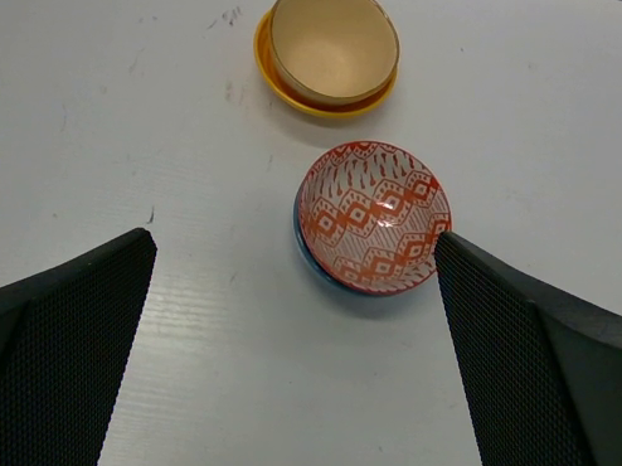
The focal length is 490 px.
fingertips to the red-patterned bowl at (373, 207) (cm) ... 26
